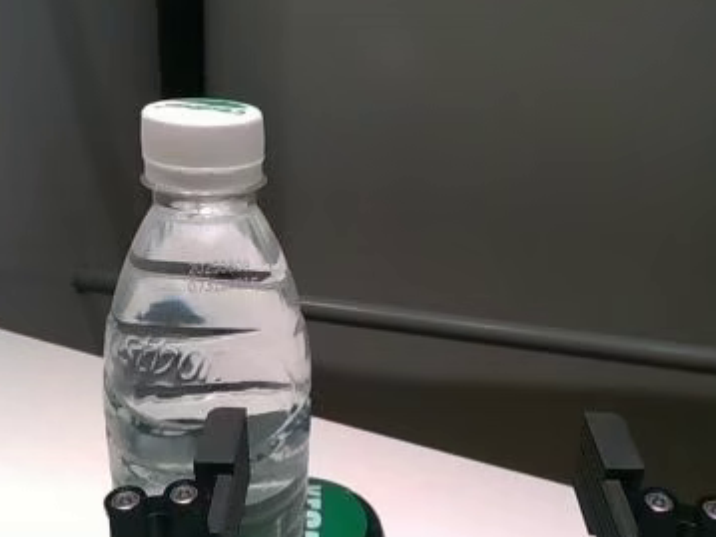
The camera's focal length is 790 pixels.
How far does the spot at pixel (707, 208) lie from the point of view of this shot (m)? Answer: 0.767 metres
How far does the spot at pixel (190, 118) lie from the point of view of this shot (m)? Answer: 0.191 metres
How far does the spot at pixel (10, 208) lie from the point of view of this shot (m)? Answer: 0.630 metres
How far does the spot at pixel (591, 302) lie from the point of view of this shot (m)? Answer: 0.832 metres
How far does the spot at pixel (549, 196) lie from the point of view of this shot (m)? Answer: 0.805 metres
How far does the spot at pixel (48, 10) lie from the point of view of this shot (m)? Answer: 0.652 metres
